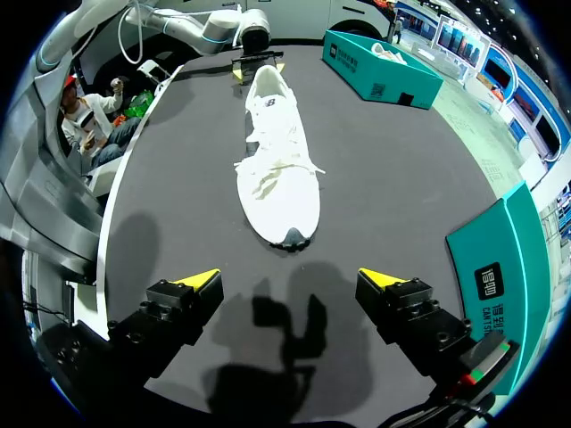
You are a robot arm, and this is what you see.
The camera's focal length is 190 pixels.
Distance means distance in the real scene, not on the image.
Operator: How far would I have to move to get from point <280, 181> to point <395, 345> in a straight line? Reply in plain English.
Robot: The straight-line distance between point <280, 181> and point <395, 345> is 10.6 in.
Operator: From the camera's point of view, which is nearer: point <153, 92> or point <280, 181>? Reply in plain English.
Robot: Comparing how far point <153, 92> and point <280, 181> are from the camera, the nearer is point <280, 181>.
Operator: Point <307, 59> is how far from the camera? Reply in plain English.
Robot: The camera is separated from point <307, 59> by 23.4 in.
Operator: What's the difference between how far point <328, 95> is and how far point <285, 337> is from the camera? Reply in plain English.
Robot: Relative to point <285, 337>, point <328, 95> is further back by 9.7 in.
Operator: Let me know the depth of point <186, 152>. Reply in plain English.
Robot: The range from the camera to point <186, 152> is 12.9 in.
